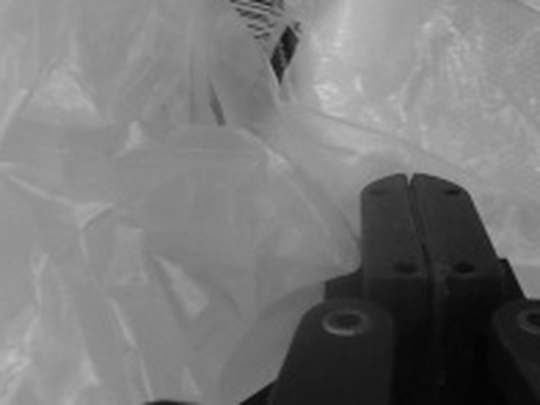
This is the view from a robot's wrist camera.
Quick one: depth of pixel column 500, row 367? It's roughly 67 mm from the lens.
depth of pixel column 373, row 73 The depth is 149 mm.
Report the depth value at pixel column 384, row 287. Roughly 82 mm.
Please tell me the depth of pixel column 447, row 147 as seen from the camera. Pixel column 447, row 147 sits about 139 mm away.
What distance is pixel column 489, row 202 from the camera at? Maybe 132 mm.
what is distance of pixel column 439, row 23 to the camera 143 mm from the camera.
